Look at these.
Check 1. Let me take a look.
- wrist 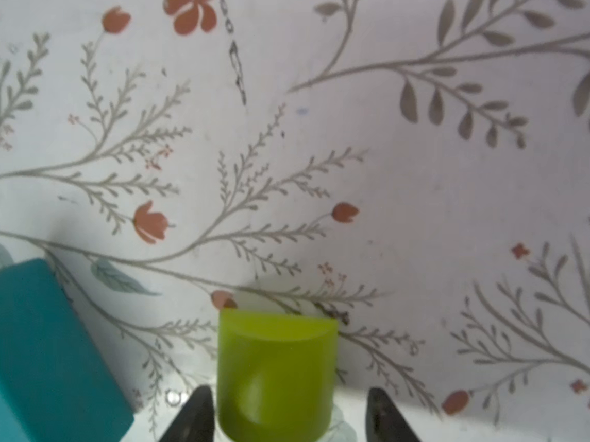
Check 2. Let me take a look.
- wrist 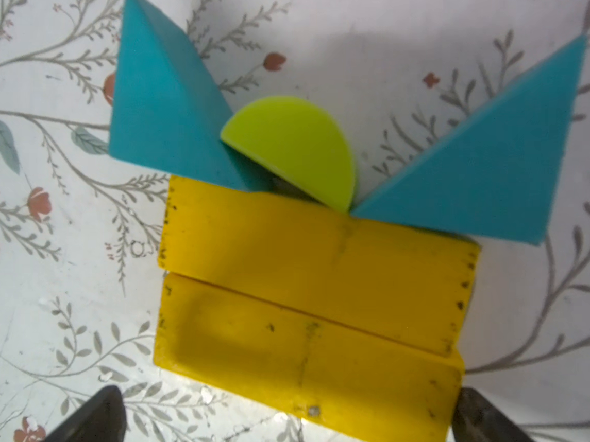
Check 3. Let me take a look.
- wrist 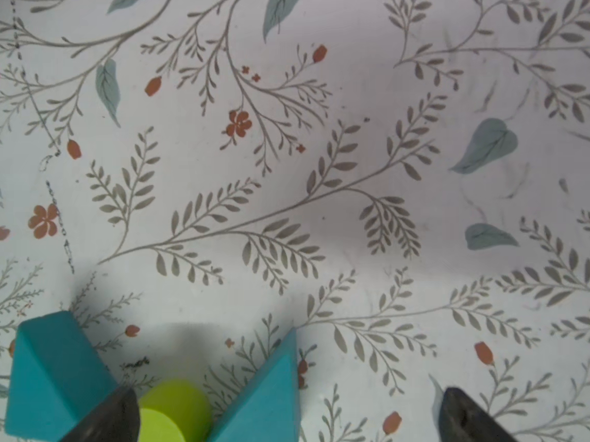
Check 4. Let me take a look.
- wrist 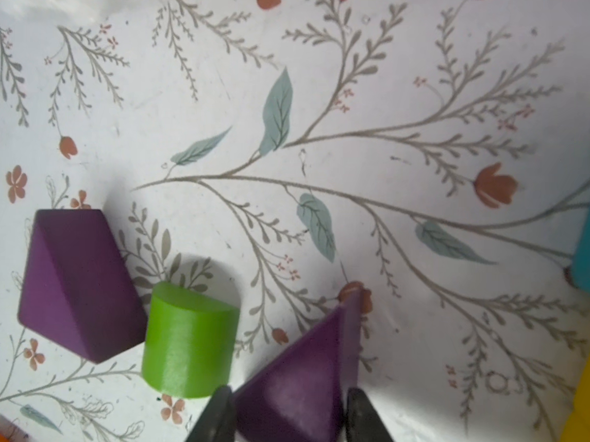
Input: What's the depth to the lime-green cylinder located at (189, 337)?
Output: 121 millimeters.
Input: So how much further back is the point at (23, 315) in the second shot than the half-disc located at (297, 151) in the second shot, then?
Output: 59 millimeters.
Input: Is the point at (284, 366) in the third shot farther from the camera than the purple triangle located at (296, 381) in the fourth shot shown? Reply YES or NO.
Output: YES.
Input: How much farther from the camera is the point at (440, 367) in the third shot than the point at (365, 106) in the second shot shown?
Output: 53 millimeters.
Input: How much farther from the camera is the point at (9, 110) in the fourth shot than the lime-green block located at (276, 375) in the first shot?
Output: 89 millimeters.
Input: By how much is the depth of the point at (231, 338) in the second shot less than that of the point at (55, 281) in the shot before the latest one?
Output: 65 millimeters.
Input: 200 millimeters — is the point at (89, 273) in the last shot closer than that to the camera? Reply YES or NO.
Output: YES.
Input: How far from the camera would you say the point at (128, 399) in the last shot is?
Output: 151 millimeters.
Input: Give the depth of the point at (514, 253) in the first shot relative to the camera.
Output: 95 millimeters.
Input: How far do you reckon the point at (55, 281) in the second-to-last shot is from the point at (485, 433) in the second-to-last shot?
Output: 187 millimeters.
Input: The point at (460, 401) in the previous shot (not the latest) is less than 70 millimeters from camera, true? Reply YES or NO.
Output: NO.
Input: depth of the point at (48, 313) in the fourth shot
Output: 123 millimeters.
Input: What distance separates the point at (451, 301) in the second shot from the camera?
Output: 92 millimeters.
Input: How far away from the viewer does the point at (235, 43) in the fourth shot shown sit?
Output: 129 millimeters.
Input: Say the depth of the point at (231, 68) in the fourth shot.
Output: 130 millimeters.
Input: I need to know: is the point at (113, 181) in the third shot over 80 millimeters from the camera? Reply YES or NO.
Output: YES.
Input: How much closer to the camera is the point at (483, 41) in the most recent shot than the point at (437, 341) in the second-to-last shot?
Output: 56 millimeters.
